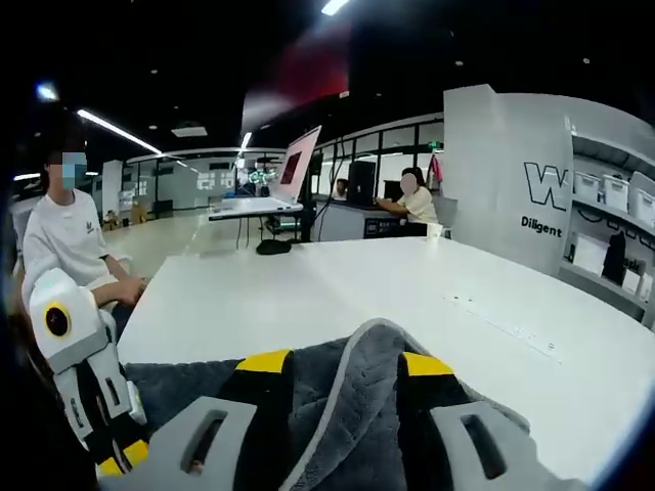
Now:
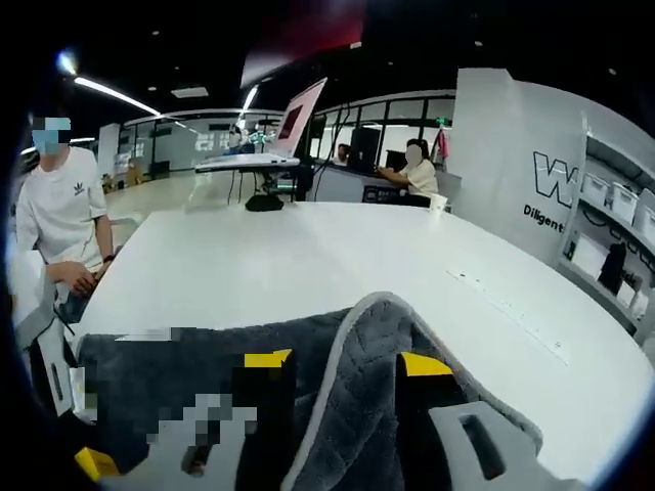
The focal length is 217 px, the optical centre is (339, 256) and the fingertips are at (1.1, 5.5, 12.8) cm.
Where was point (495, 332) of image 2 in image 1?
[487, 346]
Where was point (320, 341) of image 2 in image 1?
[333, 360]
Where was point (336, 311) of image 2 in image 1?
[343, 338]
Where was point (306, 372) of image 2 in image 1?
[323, 383]
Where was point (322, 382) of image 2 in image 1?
[333, 385]
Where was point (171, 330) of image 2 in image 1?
[209, 363]
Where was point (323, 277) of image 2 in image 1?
[331, 312]
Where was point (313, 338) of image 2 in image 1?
[328, 358]
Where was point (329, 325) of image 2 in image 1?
[339, 348]
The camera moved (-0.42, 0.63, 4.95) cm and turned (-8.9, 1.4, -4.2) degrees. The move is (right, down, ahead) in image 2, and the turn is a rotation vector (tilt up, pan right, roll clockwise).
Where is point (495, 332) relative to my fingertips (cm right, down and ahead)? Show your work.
Same point in image 1: (487, 346)
Lens distortion: too large to triangulate
Estimated depth ≈ 21.7 cm
Right of the camera ≈ 20.6 cm
Down from the camera ≈ 10.1 cm
Offset = (right, down, depth) - fingertips = (20.6, 10.1, 21.7) - (1.1, 5.5, 12.8) = (19.5, 4.6, 8.9) cm
Is that point where the fingertips would close? no
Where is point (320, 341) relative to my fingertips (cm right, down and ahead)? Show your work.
Same point in image 1: (333, 360)
Lens distortion: too large to triangulate
Estimated depth ≈ 17.5 cm
Right of the camera ≈ -1.6 cm
Down from the camera ≈ 7.3 cm
Offset = (right, down, depth) - fingertips = (-1.6, 7.3, 17.5) - (1.1, 5.5, 12.8) = (-2.7, 1.8, 4.7) cm
Is that point where the fingertips would close? no
